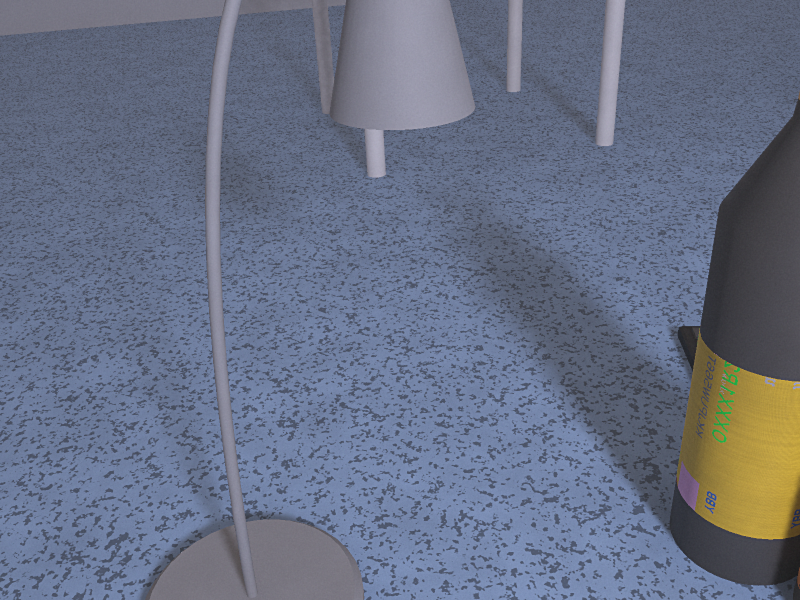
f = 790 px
Tell me how far into the scene the surface at [778, 38] sits, measured from the camera. Report lengths in millimetres.
Answer: 1925
how far away is the surface at [667, 489] from the camera in this shot
Report lengths in millimetres.
Answer: 577
Taking 2000 mm as the threshold, is the surface at [666, 157] beyond it from the camera? Yes or no?
Answer: no
Please verify whether the lens is less than 1000 mm from the surface at [690, 342]. Yes or no?
Answer: yes
Depth to the surface at [20, 15], please. Report lengths in millimetres.
Answer: 2482
I need the actual distance from the surface at [20, 15] to the surface at [666, 157], not the on-screen one. Report lengths in millimetres.
Answer: 2152
Tell me the distance from the viewpoint to the surface at [161, 299]. Report lengths in millimetres.
Answer: 875
distance from camera to the surface at [783, 530] (millimetres)?
Answer: 475
